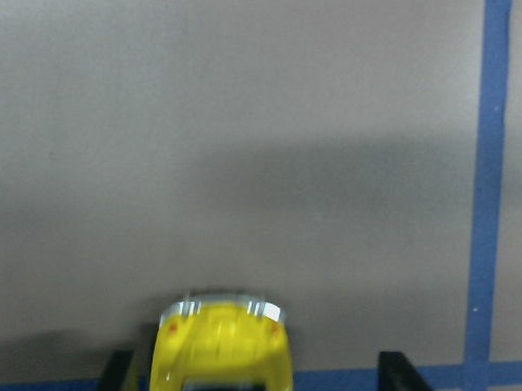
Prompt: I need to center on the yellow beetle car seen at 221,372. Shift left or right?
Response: left

